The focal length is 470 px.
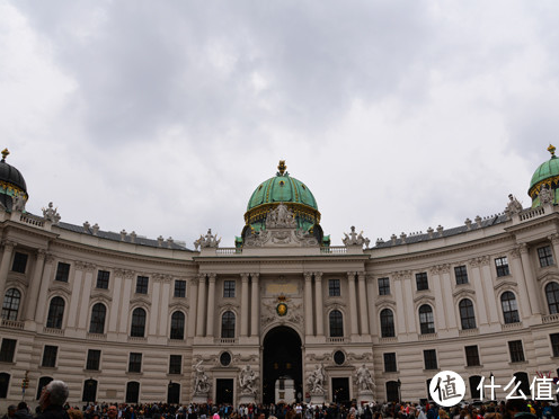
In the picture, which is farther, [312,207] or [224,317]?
[312,207]

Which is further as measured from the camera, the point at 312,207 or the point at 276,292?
the point at 312,207

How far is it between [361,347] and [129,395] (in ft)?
76.6

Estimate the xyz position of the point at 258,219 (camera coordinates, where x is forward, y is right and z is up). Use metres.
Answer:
(62.43, -2.79, -1.29)

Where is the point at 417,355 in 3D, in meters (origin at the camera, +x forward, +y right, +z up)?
(47.02, 13.96, -14.76)

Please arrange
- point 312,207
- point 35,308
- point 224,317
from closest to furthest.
point 35,308, point 224,317, point 312,207

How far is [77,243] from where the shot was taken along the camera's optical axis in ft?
154

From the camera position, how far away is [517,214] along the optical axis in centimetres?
4483

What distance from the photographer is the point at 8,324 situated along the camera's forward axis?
133 ft

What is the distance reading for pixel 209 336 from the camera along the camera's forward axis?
4818 cm

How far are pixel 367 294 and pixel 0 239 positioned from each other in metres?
36.4

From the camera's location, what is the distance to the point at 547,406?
26.4 meters

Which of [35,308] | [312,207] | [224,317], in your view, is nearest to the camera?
[35,308]

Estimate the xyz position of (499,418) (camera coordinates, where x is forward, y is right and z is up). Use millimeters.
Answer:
(10097, 4790, -4546)

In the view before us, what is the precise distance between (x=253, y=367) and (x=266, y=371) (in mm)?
4332

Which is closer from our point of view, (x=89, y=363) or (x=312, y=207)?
(x=89, y=363)

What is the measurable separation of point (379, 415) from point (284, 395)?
30460 millimetres

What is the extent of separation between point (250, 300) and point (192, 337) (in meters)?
7.24

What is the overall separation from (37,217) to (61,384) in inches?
1734

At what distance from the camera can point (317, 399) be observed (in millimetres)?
44440

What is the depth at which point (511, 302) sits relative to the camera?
145 feet

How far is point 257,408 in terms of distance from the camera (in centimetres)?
3836

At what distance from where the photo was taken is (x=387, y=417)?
127 ft
